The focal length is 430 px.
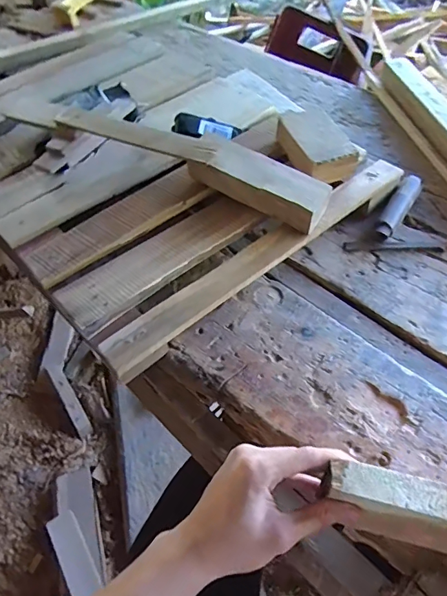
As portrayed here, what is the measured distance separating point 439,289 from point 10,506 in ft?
3.584

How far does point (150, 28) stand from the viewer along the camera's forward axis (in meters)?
1.006

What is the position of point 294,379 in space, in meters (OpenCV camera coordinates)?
(0.076, 0.087, 0.462)

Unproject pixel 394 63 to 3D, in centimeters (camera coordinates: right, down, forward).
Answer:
(30.3, -41.6, 76.8)

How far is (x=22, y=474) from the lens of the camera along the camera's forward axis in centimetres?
111.0

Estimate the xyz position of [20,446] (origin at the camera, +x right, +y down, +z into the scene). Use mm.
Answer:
(-539, 394, 1153)

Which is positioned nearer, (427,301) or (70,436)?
(427,301)

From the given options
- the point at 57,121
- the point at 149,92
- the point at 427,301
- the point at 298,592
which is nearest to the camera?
the point at 427,301

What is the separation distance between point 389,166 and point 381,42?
4.155ft

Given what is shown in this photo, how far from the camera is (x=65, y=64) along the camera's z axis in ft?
2.841

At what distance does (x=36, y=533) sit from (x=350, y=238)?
980 mm

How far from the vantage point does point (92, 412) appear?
119.8 centimetres

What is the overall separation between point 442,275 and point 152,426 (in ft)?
2.721

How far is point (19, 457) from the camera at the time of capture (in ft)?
3.728

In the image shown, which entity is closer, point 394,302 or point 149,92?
point 394,302

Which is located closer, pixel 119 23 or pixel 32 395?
pixel 119 23

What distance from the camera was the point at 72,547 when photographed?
98.4cm

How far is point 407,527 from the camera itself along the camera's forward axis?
33.1cm

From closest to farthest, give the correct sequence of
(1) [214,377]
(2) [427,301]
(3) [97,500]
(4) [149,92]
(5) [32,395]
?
1. (1) [214,377]
2. (2) [427,301]
3. (4) [149,92]
4. (3) [97,500]
5. (5) [32,395]

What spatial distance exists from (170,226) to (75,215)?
0.149 metres

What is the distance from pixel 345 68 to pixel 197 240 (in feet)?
3.721

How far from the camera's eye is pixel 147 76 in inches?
30.47

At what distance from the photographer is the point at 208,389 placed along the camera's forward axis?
0.464 metres
